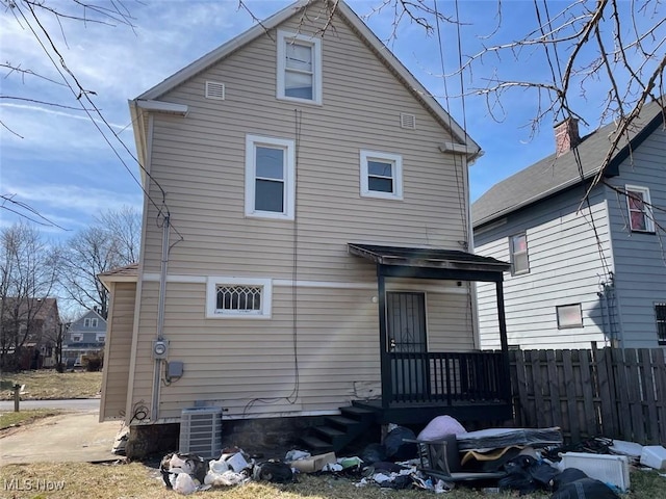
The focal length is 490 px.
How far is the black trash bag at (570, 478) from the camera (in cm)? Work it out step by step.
Opposite edges: (552, 489), (587, 475)
True size ~ 40.6 cm
Size in the image = sqrt((587 - 552)**2 + (489 - 475)**2) = 38 px
Distance from the camera = focal length * true size / size in the image = 490 * 40.6 / 38 = 523.5 cm
